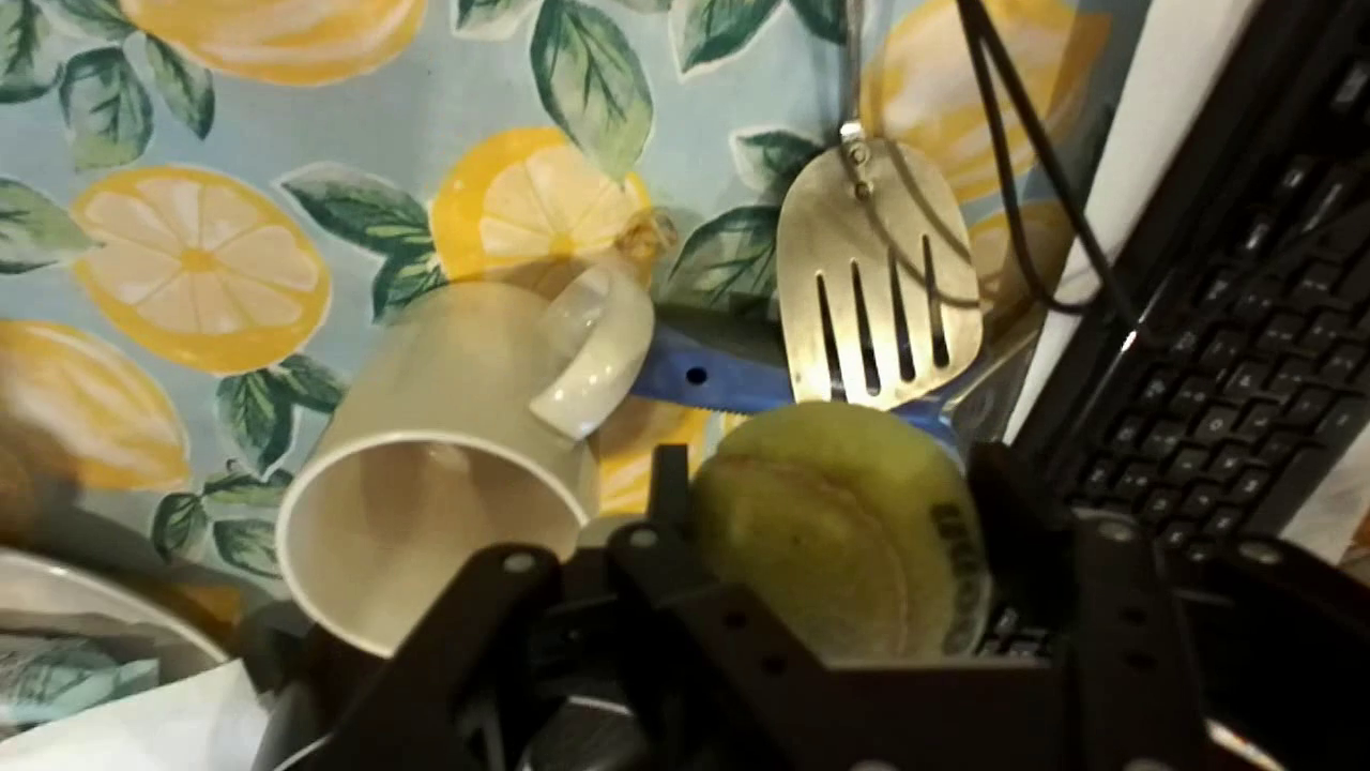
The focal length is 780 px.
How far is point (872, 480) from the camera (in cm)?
14.7
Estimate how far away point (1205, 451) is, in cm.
29.7
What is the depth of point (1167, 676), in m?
0.08
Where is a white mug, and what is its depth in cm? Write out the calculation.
Location: (450, 353)
Edges: (354, 645), (578, 275)
Size in the image = √((578 − 354)² + (645 − 275)²) = 433 px
True size ≈ 12.8 cm
Depth = focal length × true size / size in the image = 780 × 12.8 / 433 = 23.1 cm
